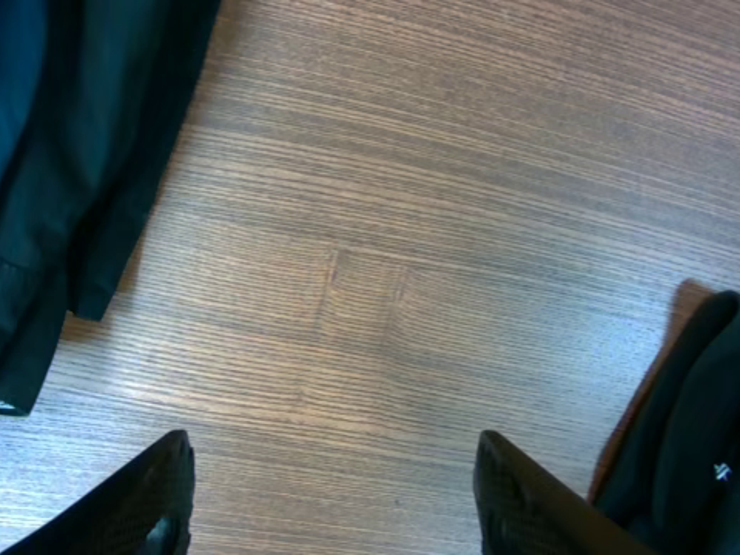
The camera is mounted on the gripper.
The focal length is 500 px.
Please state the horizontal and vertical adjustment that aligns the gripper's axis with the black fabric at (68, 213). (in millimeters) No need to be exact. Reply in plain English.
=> In its own frame, the gripper should go toward the black fabric at (68, 213) by 99 mm left and 13 mm up.
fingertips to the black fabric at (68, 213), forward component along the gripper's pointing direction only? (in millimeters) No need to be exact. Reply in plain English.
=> The forward offset of the black fabric at (68, 213) from the gripper's fingertips along the approach axis is 105 mm.
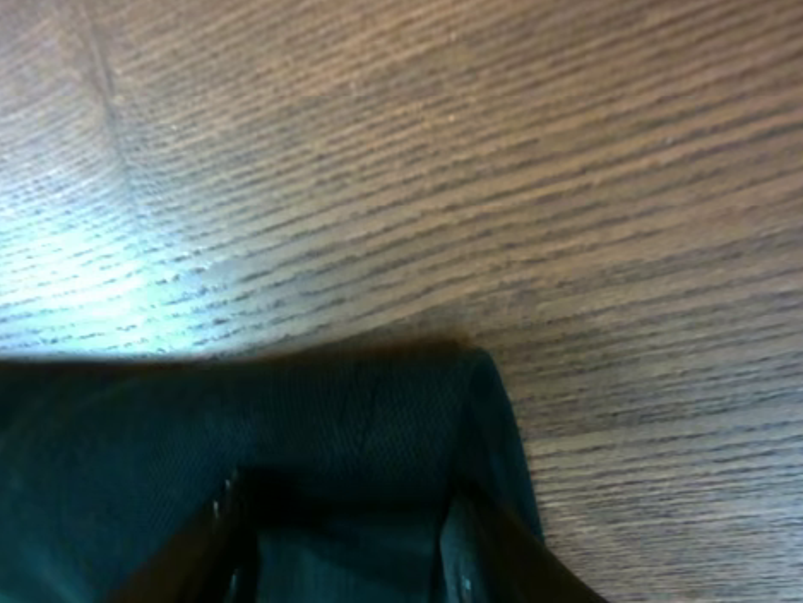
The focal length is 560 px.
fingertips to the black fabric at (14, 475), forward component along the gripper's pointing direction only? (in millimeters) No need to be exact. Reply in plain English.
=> The forward offset of the black fabric from the gripper's fingertips along the approach axis is 24 mm.
